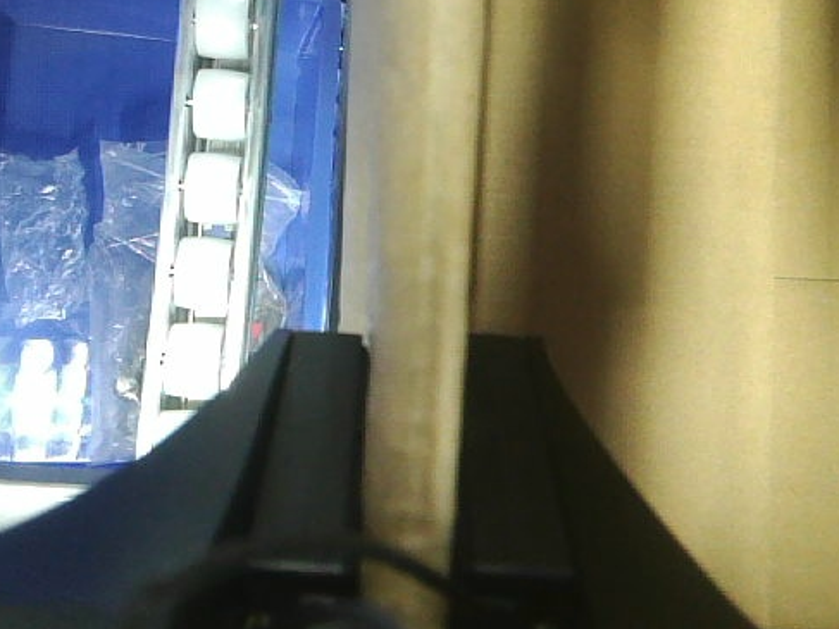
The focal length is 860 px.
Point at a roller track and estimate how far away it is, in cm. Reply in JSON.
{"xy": [211, 180], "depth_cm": 37.1}
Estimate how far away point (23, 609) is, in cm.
6.0
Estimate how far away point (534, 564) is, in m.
0.076
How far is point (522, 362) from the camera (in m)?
0.109
